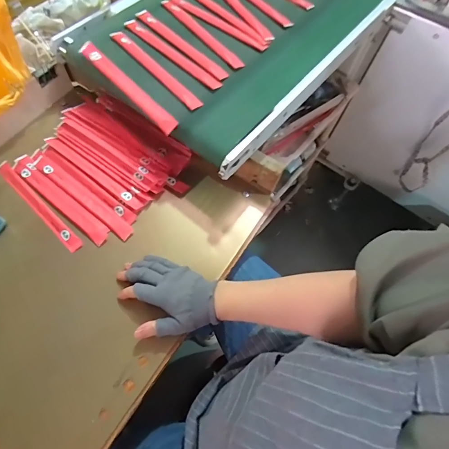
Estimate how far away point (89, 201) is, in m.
0.57
